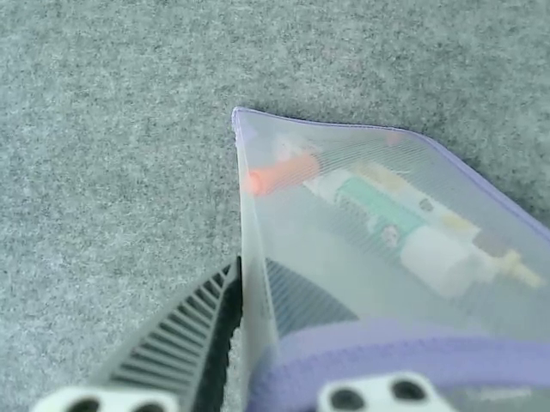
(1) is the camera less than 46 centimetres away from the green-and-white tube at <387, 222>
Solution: Yes
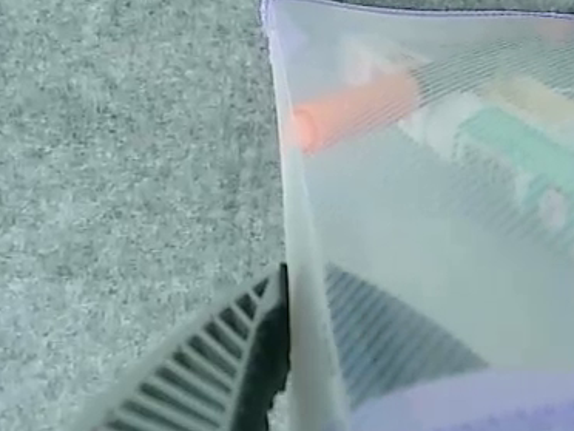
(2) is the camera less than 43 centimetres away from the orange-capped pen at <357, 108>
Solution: Yes
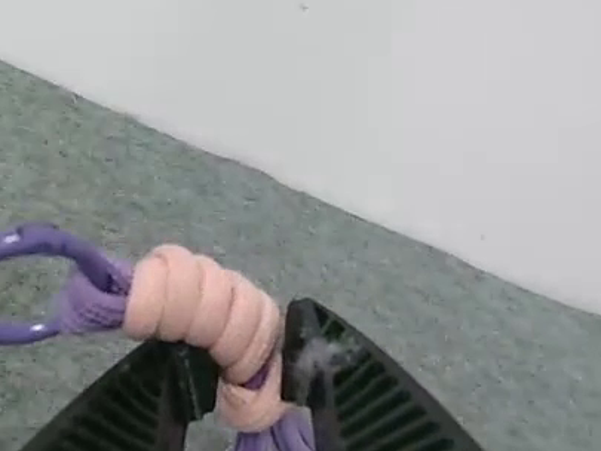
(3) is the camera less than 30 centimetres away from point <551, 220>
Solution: No
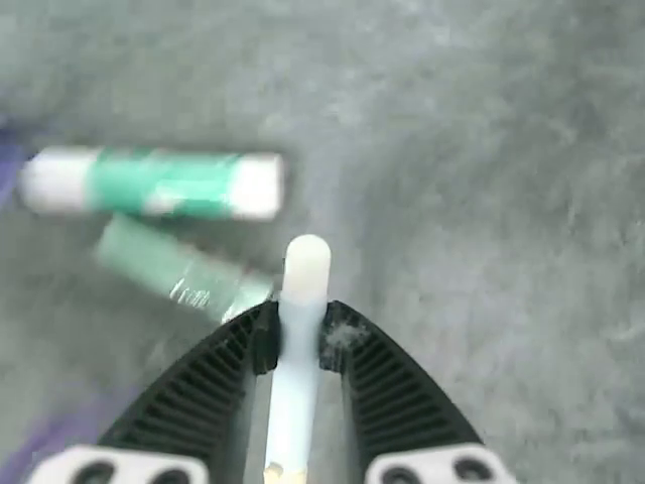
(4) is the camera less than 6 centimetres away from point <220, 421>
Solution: No
